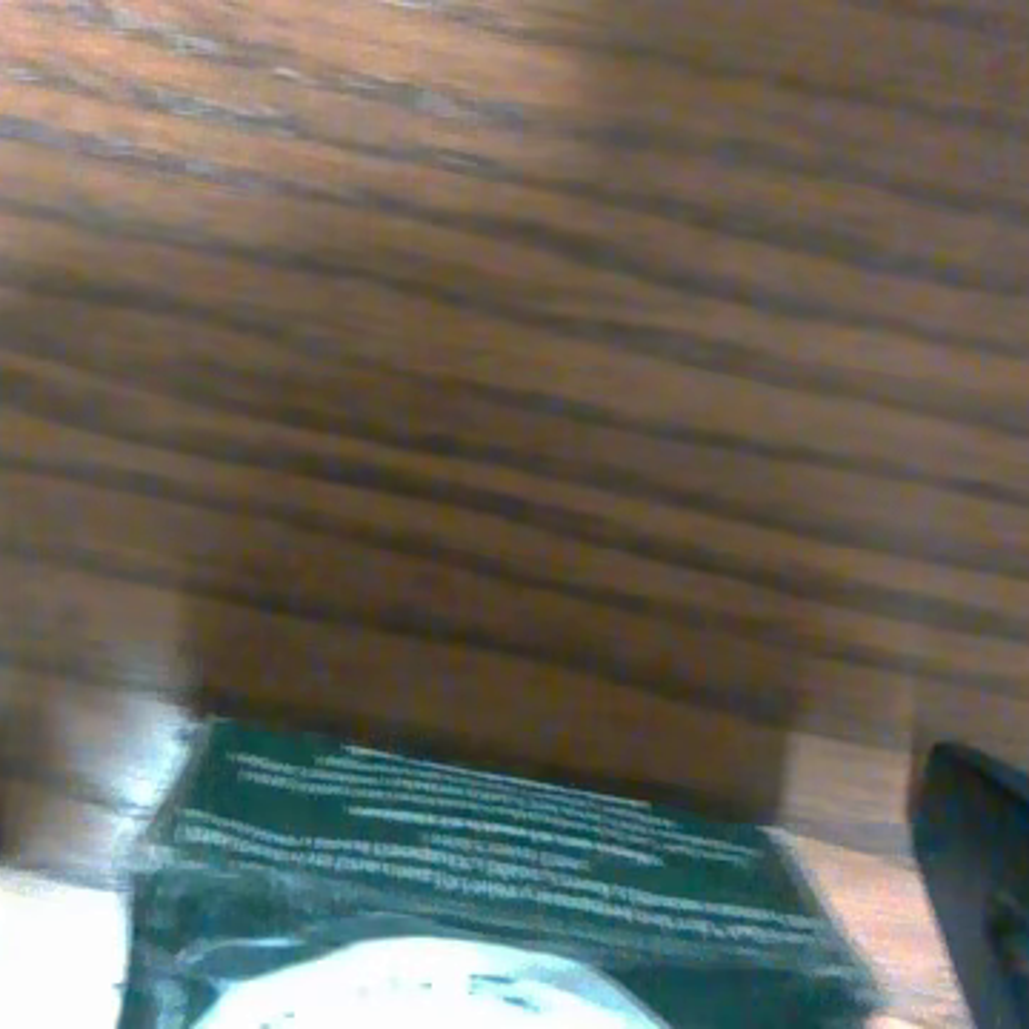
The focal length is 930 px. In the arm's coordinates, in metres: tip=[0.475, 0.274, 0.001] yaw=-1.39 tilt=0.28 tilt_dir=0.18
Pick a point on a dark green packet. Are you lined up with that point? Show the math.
Dark green packet: pixel (378, 887)
Going straight down, the gripper lands at: (421, 850)
Gap right in the picture: about -0.003 m
Gap up in the picture: about 0.007 m (measured parallel to the ground, though from here the point appears below the landing spot)
Picture right, in the arm's axes = (cos(yaw), sin(yaw)) = (cos(-1.39), sin(-1.39)) = (0.180, -0.984)
Picture up, in the arm's axes = (-sin(yaw), cos(yaw)) = (0.984, 0.180)
Move = gap right * picture right + gap up * picture up = -0.003 * (0.180, -0.984) + 0.007 * (0.984, 0.180) = (0.006, 0.004) m
Goal = tip + move = (0.475, 0.274) + (0.006, 0.004) = (0.481, 0.278) m
Length of the move = sqrt(0.006^2 + 0.004^2) = 0.007 m
Lined up (within 0.02 m)? 0.007 < 0.02, so yes
